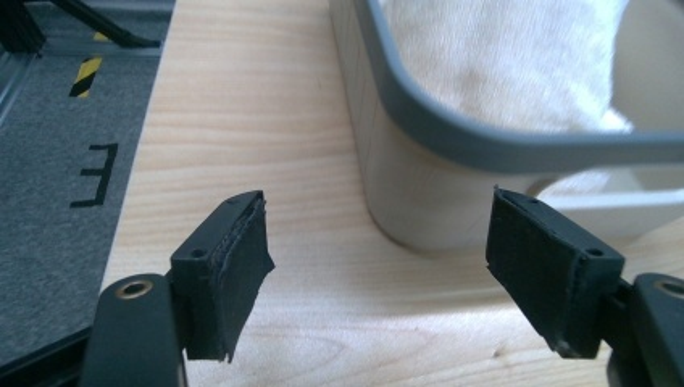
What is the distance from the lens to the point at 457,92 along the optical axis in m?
0.150

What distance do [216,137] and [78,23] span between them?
1.365 metres

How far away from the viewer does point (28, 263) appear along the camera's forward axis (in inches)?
28.61

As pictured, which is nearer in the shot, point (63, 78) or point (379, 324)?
point (379, 324)

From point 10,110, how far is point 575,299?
132.0 centimetres

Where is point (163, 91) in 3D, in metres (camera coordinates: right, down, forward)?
(-0.112, -0.065, 0.219)

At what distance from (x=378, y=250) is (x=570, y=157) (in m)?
0.094

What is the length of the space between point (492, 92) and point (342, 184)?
88 millimetres

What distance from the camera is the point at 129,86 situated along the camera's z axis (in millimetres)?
1051

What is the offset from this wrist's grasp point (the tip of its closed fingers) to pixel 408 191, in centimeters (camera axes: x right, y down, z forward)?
(1.6, -0.9, 2.3)

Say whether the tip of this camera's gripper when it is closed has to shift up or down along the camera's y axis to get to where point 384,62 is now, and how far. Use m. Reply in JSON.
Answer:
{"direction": "up", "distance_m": 0.050}

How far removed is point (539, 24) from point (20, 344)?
907 millimetres

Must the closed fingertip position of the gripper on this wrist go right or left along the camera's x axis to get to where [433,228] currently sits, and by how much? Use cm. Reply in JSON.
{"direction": "right", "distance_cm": 3.0}

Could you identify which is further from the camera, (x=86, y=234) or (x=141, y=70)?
(x=141, y=70)

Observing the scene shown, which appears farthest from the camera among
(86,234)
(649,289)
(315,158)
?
(86,234)

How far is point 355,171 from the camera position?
200mm

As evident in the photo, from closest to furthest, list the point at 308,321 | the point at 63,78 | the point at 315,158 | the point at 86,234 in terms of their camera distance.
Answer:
the point at 308,321 < the point at 315,158 < the point at 86,234 < the point at 63,78

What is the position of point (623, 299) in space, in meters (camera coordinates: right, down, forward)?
(0.055, 0.021, 0.068)

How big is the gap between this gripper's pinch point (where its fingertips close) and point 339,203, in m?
0.074

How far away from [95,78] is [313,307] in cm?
123.3

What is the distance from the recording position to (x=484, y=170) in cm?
10.7

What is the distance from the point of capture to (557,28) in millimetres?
132

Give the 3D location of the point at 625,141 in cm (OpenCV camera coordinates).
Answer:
(8.5, -1.6, 10.4)

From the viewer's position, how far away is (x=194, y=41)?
9.90 inches

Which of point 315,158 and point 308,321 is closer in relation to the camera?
point 308,321

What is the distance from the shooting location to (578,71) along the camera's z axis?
0.132 m

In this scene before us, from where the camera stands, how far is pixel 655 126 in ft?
0.686
